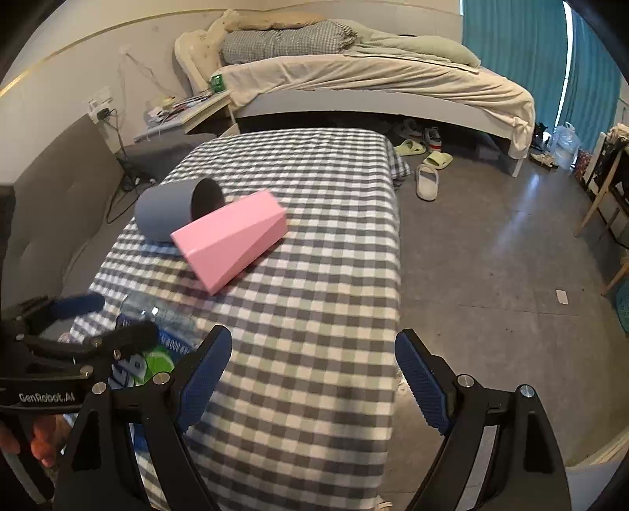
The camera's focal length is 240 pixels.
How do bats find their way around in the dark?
Many bats use echolocation, making calls and listening for the echoes.
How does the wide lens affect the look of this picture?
It gives the scene a curved, fisheye-like distortion.
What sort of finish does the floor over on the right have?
Smooth, plain grey
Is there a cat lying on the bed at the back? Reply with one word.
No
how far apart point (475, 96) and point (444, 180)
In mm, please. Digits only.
540
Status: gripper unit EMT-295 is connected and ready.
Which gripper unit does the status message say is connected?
The connected gripper unit is EMT-295.
